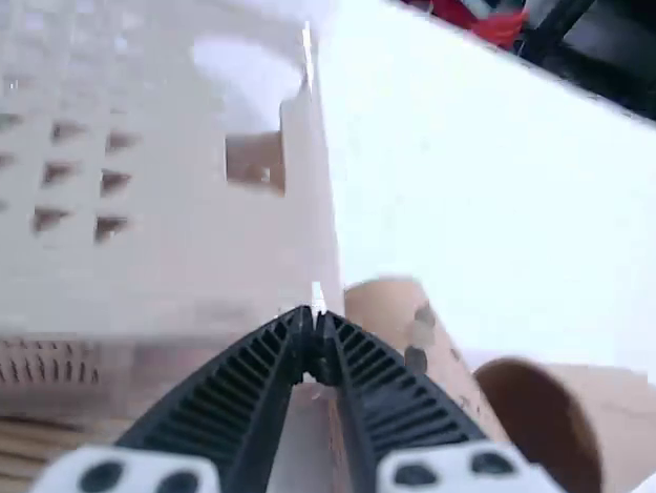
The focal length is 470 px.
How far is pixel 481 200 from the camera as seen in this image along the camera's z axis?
0.34 meters

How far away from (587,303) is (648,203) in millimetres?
168

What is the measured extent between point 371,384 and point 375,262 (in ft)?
0.58

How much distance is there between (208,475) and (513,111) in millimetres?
416

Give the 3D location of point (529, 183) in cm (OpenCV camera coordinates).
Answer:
(15.9, -5.0, 37.0)

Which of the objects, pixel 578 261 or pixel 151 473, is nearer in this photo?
pixel 151 473

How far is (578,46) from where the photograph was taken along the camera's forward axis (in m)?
1.59

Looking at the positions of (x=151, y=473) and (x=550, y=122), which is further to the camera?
(x=550, y=122)

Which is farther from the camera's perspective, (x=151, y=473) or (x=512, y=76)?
(x=512, y=76)

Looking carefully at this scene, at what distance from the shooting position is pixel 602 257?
35.8 cm

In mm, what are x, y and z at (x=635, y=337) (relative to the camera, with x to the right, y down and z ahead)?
(215, 64, 326)

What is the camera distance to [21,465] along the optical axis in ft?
0.55

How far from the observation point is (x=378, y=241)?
283 mm

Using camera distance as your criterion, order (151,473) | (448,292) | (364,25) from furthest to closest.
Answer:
(364,25)
(448,292)
(151,473)

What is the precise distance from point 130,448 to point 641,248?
42.0 cm

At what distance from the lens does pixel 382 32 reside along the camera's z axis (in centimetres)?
39.9

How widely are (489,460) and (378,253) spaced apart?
7.98 inches

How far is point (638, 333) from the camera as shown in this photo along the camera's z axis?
0.33 m

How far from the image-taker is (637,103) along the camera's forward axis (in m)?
1.72

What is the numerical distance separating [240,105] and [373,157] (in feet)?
0.30

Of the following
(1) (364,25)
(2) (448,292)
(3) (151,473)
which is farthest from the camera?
(1) (364,25)

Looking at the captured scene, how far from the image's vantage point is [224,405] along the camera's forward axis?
93mm

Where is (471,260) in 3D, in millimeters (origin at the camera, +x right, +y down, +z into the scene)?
(93, 9, 304)
